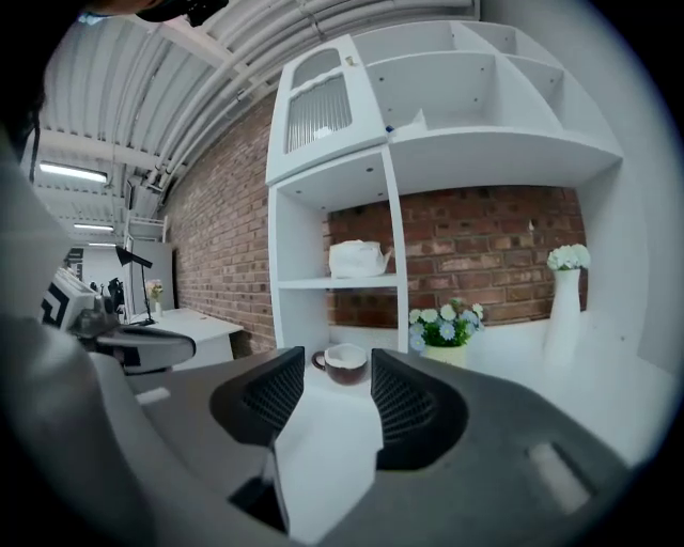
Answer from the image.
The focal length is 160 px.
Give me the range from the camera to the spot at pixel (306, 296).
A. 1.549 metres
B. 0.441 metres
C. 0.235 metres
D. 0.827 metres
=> B
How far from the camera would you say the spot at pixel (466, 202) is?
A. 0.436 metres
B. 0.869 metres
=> A
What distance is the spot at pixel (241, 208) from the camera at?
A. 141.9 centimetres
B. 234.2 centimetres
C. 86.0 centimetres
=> C
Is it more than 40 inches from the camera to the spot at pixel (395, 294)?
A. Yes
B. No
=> B
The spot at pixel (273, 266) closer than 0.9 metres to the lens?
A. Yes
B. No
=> A
